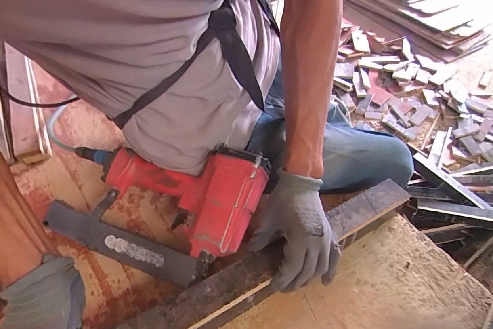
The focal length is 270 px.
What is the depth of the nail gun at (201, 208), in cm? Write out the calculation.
Opposite edges: (44, 217), (252, 217)
Actual span ≈ 33.7 cm
Apparent span = 252 − 44 = 208 px
Depth = focal length × actual span / apparent span = 270 × 33.7 / 208 = 43.7 cm
